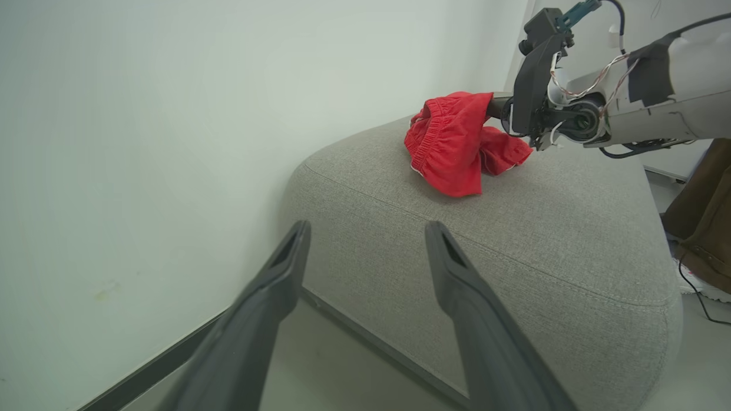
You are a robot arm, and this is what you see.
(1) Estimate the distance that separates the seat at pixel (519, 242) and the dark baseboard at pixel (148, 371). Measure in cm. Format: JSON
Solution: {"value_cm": 56.8}
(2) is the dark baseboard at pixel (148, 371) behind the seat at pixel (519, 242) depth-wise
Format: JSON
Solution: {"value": true}
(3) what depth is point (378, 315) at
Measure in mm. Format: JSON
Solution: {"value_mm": 419}
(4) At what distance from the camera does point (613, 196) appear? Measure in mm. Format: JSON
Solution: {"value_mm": 384}
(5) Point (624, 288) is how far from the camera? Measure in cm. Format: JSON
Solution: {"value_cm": 27.1}
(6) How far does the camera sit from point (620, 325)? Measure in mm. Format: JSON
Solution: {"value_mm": 259}
